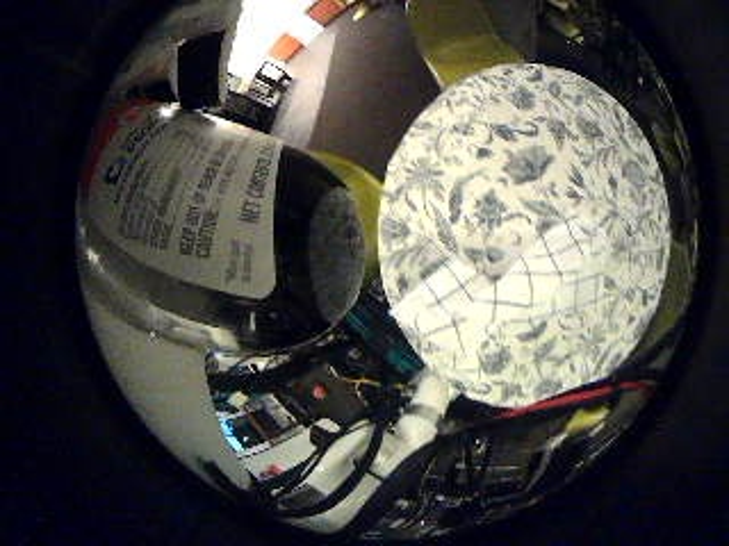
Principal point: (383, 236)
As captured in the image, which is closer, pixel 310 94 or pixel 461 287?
pixel 461 287

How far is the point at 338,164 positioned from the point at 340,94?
5.171 ft

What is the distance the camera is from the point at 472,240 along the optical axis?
1.115ft

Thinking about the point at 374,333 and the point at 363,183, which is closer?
the point at 374,333

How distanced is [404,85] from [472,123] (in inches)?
54.87

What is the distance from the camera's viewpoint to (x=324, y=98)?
1827mm

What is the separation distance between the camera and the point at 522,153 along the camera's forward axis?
0.955 ft

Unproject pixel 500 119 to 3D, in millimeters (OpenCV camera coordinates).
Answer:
(261, -253, 310)

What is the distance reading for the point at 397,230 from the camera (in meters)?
0.427

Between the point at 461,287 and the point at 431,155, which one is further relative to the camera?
the point at 431,155

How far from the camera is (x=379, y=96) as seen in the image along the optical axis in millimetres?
1389

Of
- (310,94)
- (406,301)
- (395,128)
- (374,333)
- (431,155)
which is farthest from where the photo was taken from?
(310,94)

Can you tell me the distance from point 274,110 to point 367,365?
3.962m

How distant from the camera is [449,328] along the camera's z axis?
0.717 ft

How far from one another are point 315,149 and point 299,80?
78.64 inches

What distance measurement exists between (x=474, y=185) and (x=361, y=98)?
1762 millimetres

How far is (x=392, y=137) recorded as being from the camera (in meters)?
1.279

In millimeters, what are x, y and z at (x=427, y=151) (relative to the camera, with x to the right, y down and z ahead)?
(97, -190, 397)

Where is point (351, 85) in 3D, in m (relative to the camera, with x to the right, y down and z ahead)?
(-0.414, -1.660, 1.606)

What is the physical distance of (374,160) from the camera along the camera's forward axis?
1351 mm

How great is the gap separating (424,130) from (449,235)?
272 millimetres

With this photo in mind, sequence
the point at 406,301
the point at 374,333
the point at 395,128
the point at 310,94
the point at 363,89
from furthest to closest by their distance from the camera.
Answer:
the point at 310,94, the point at 363,89, the point at 395,128, the point at 374,333, the point at 406,301

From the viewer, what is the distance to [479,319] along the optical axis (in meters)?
0.216
